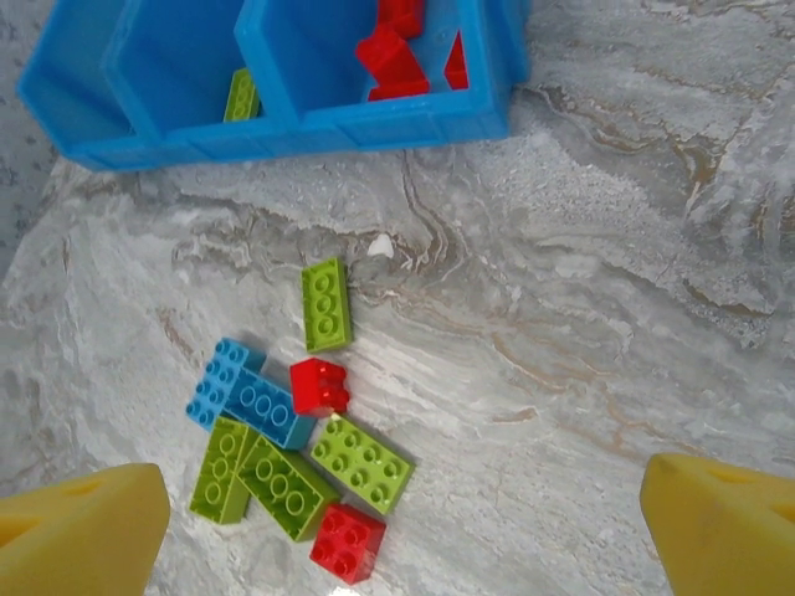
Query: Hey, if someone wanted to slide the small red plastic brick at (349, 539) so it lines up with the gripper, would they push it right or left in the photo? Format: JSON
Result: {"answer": "right"}
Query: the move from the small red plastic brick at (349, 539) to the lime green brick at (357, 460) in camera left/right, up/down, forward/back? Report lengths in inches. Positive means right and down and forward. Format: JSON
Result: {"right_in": 0.1, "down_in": -1.4, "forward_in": 1.0}
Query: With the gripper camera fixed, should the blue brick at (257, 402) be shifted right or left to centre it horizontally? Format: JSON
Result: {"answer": "right"}
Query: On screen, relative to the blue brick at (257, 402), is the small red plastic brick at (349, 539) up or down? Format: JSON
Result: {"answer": "down"}
